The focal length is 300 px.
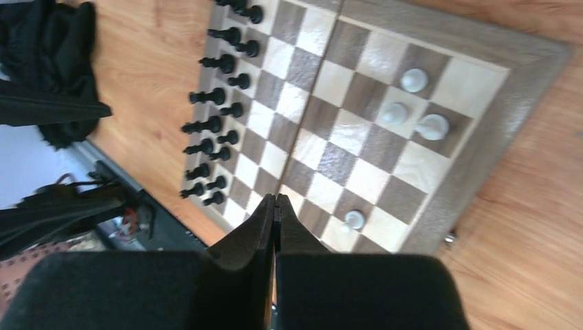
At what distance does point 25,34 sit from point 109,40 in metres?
0.160

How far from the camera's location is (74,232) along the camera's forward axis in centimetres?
45.3

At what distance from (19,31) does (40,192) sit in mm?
290

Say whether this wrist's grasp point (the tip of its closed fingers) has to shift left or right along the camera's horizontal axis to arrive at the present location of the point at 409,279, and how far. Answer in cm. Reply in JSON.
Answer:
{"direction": "right", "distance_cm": 1.9}

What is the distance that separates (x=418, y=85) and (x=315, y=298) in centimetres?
20.3

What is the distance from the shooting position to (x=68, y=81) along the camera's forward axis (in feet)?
1.695

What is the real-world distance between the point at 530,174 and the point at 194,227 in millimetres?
406

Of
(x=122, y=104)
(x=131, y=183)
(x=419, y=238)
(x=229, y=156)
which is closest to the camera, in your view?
(x=419, y=238)

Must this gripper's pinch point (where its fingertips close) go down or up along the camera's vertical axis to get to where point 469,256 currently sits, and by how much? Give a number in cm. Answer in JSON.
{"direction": "down", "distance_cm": 5.5}

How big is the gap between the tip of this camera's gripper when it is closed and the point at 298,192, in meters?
0.139

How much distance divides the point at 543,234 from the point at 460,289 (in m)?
0.077

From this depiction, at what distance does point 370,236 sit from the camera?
25.3cm

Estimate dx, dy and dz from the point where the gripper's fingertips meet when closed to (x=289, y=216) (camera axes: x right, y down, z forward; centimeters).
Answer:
(0.6, 0.0, -3.8)

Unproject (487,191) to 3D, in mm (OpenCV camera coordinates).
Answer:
(148, 21, 218)

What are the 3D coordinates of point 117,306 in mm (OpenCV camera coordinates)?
(-17, 15, 30)

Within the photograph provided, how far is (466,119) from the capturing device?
0.638 feet

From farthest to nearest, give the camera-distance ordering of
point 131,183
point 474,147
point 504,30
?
1. point 131,183
2. point 474,147
3. point 504,30

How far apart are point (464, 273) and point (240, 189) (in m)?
0.227

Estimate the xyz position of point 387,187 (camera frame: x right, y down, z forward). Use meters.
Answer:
(0.079, 0.019, 0.235)

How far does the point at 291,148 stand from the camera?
280 millimetres

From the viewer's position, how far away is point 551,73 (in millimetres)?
166

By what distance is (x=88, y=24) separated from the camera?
0.479 metres

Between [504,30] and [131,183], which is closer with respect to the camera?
[504,30]

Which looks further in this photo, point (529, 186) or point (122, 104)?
point (122, 104)

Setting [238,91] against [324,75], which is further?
[238,91]

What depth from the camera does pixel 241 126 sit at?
1.024 feet

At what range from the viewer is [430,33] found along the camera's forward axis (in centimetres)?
19.5
